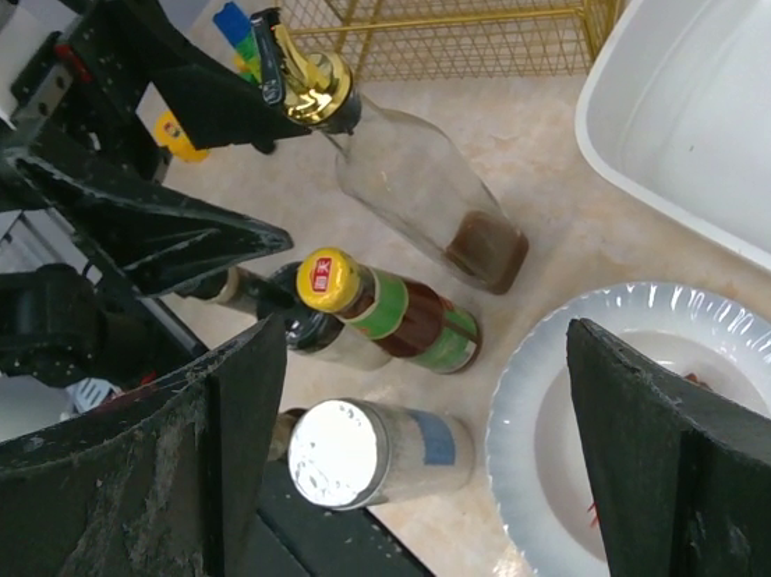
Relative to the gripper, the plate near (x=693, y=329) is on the right.
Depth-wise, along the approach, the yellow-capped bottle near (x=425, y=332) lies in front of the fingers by thirteen centimetres.
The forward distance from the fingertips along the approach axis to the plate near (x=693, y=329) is thirteen centimetres.
